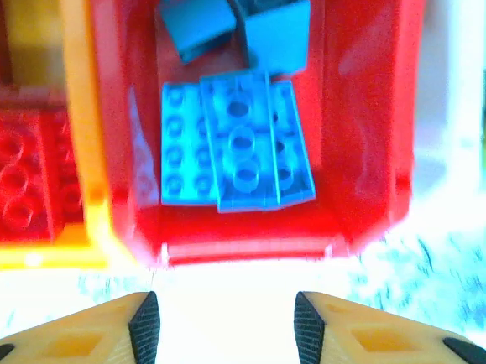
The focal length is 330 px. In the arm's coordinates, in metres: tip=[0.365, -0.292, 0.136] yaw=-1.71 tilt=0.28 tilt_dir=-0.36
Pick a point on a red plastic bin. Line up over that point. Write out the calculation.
Red plastic bin: at (243, 247)
Going straight down, the gripper lands at: (215, 225)
Error right in the image ~ 0.014 m
Error up in the image ~ -0.011 m
Image right, in the arm's axes = (cos(yaw), sin(yaw)) = (cos(-1.71), sin(-1.71)) = (-0.139, -0.990)
Image up, in the arm's axes = (-sin(yaw), cos(yaw)) = (0.990, -0.139)
Move = error right * image right + error up * image up = 0.014 * (-0.139, -0.990) + (-0.011) * (0.990, -0.139) = (-0.013, -0.012) m
Goal = tip + move = (0.365, -0.292) + (-0.013, -0.012) = (0.352, -0.304) m
Distance to move = sqrt((-0.013)**2 + (-0.012)**2) = 0.018 m
Lined up before moving (within 0.02 m)? 0.018 < 0.02, so yes
